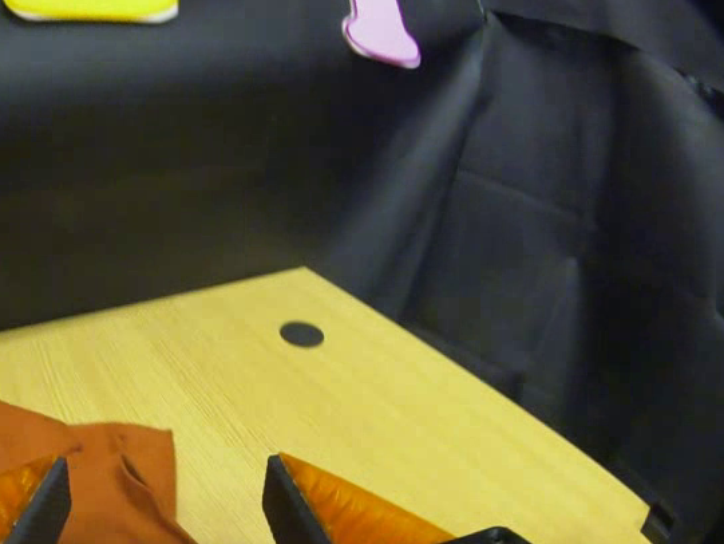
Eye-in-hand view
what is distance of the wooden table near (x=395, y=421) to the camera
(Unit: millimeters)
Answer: ~443mm
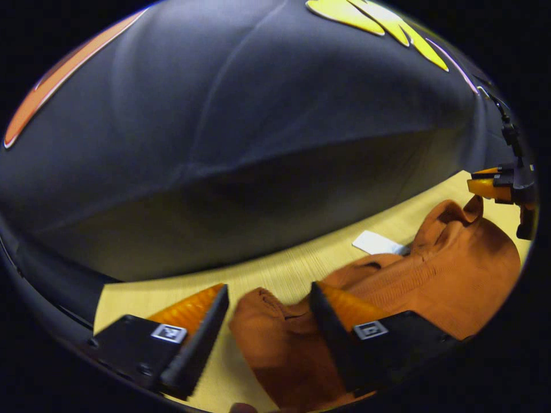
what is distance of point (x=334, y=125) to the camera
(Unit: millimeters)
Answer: ~122mm
